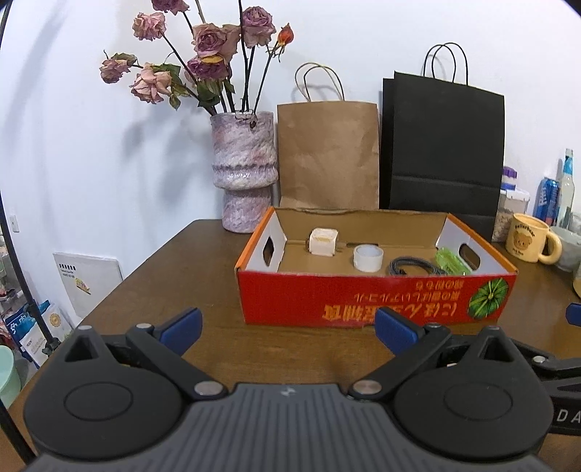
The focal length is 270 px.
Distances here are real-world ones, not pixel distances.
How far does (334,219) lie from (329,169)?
0.113m

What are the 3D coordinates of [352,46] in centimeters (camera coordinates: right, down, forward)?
(13.6, -42.2, 46.2)

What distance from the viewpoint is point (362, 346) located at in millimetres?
255

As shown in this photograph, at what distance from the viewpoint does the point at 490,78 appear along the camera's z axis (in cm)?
42.5

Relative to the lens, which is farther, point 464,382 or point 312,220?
point 312,220

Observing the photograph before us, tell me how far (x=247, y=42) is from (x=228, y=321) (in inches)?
16.16

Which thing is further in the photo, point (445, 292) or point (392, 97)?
point (392, 97)

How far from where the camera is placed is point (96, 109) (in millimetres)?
575

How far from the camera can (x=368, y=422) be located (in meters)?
0.047

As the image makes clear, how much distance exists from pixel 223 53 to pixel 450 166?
44.6cm

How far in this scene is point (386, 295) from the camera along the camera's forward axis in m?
0.256

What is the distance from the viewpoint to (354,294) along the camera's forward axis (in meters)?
0.258

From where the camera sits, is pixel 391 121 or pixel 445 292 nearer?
pixel 445 292

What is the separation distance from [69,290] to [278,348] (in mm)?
1125

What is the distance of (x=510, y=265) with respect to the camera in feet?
0.813

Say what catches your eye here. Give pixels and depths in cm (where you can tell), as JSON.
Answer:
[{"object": "brown paper bag", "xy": [327, 153], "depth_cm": 50.6}, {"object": "black paper bag", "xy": [445, 149], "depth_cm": 42.6}, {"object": "coiled dark cable", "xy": [414, 267]}, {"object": "white tape roll", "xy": [368, 257], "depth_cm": 38.3}, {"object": "red cardboard box", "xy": [363, 294], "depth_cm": 25.7}, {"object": "white cube", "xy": [323, 242], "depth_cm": 43.4}]

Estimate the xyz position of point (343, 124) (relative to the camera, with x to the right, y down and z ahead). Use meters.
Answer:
(0.105, -0.229, 0.485)

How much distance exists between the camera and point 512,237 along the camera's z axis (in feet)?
1.390
